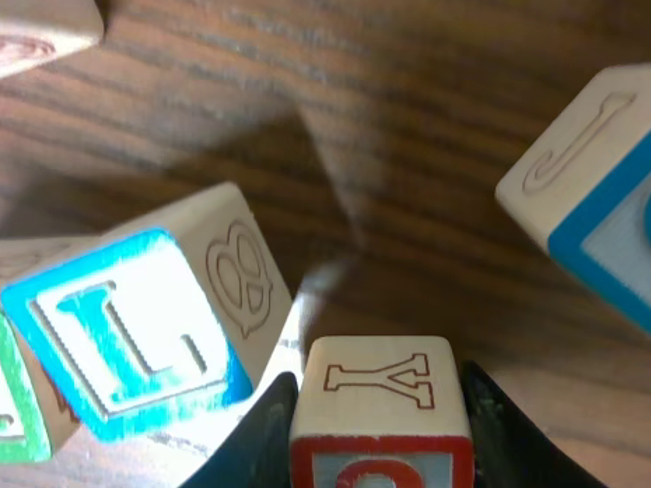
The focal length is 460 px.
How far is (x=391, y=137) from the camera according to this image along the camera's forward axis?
8.4cm

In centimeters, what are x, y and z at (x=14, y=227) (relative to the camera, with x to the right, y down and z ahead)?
(-6.5, -0.4, 10.1)

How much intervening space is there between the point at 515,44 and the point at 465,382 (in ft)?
0.202

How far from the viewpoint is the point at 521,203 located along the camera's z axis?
70 millimetres

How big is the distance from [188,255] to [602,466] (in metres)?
0.106

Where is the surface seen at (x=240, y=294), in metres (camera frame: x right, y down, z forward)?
(-0.014, 0.008, 0.077)

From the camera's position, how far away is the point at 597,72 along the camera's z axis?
75 mm

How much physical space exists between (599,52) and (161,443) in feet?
0.421

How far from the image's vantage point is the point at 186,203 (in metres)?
0.084

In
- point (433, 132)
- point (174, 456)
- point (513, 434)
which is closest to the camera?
point (513, 434)

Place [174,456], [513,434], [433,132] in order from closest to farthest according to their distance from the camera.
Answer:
1. [513,434]
2. [433,132]
3. [174,456]

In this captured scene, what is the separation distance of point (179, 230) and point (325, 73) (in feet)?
0.127

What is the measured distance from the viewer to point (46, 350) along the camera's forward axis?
73 mm

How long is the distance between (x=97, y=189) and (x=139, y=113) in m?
0.018

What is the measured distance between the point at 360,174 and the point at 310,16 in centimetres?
2.9

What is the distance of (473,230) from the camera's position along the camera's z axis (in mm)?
88

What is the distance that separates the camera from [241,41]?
0.082 metres

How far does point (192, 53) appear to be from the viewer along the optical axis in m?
0.084

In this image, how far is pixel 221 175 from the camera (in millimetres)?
91

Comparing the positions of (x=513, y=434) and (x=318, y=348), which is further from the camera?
(x=318, y=348)

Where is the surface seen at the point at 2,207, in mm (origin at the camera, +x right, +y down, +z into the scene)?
(-67, -8, 100)

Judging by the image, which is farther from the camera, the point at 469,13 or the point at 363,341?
the point at 363,341

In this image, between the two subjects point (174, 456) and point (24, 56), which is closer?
point (24, 56)
